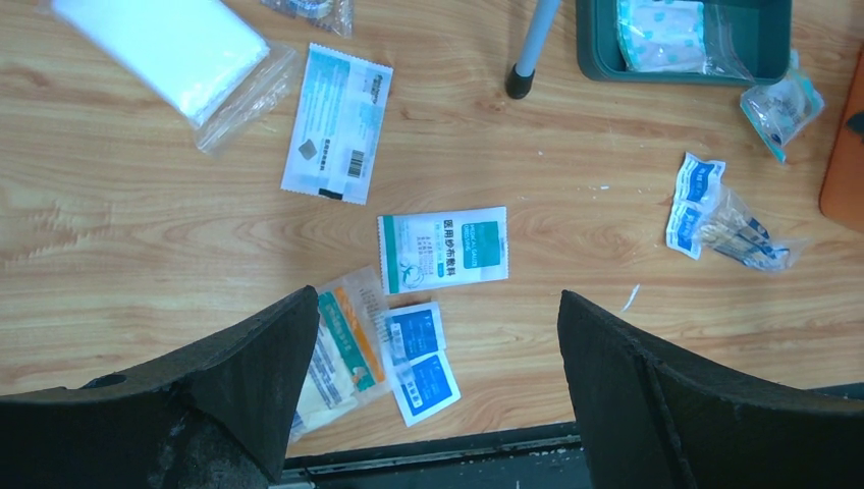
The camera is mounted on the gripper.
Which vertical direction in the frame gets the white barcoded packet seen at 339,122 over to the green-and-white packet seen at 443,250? down
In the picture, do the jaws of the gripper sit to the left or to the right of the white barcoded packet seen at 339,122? right
